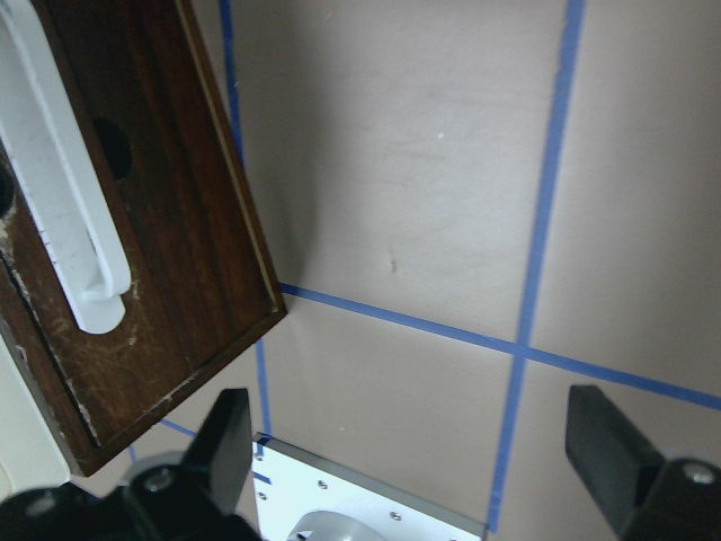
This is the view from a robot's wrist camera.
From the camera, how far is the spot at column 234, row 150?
41.5 cm.
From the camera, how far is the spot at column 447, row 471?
46.1 cm.
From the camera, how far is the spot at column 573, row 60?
29.1 cm.
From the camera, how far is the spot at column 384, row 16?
32.8 cm.
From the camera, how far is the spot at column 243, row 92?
39.5 cm.
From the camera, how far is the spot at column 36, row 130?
26.9 cm.
